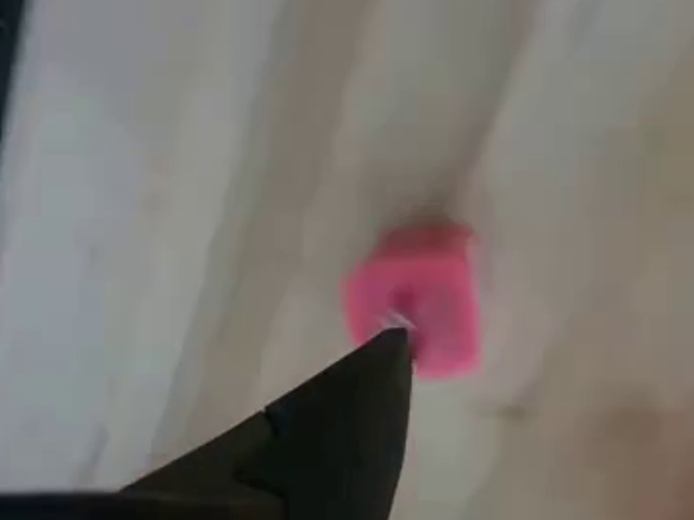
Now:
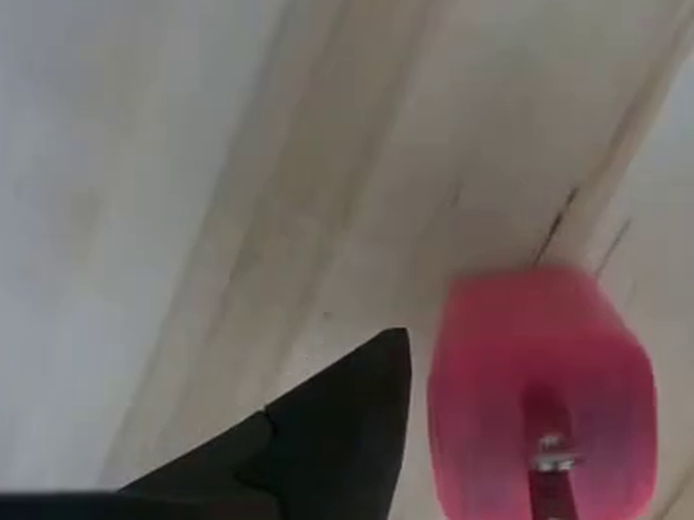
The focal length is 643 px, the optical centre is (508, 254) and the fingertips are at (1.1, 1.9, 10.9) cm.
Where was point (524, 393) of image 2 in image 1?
[392, 294]
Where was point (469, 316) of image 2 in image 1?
[377, 256]
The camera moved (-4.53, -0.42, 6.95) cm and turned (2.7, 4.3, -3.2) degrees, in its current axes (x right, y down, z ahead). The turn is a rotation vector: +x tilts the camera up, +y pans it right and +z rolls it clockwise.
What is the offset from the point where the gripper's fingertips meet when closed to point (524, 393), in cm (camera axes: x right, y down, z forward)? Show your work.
In image 1: (392, 294)
Lens distortion: small
Without the rotation = (392, 294) rotated by (-2.7, -4.3, 3.2) degrees = (338, 317)
Parallax in x = 338 - 524 = -186 px
Pixels from centre = 338 - 508 = -170 px
Depth = (focal length * move right - pixels from centre * move ahead) / parallax = (643 * (-4.53) - (-170) * 6.95) / (-186) = (-2912.79 - (-1181.5)) / (-186) = -1731.29 / (-186) = 9.3 cm
Right of the camera = (x - centre x) * depth / focal length = (524 - 508) * 9.3 / 643 = 0.2 cm
Down from the camera = (y - centre y) * depth / focal length = (393 - 254) * 9.3 / 643 = 2.0 cm
Offset = (right, down, depth) - fingertips = (0.2, 2.0, 9.3) - (1.1, 1.9, 10.9) = (-0.9, 0.1, -1.6) cm
Between the fingers? yes
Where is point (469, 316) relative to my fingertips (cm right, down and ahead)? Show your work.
In image 1: (377, 256)
Lens distortion: small
Without the rotation = (377, 256) rotated by (-2.7, -4.3, 3.2) degrees = (325, 278)
Parallax in x = 325 - 469 = -144 px
Pixels from centre = 325 - 508 = -183 px
Depth = (focal length * move right - pixels from centre * move ahead) / parallax = (643 * (-4.53) - (-183) * 6.95) / (-144) = (-2912.79 - (-1271.85)) / (-144) = -1640.94 / (-144) = 11.4 cm
Right of the camera = (x - centre x) * depth / focal length = (469 - 508) * 11.4 / 643 = -0.7 cm
Down from the camera = (y - centre y) * depth / focal length = (316 - 254) * 11.4 / 643 = 1.1 cm
Offset = (right, down, depth) - fingertips = (-0.7, 1.1, 11.4) - (1.1, 1.9, 10.9) = (-1.8, -0.8, 0.5) cm
Between the fingers? maybe
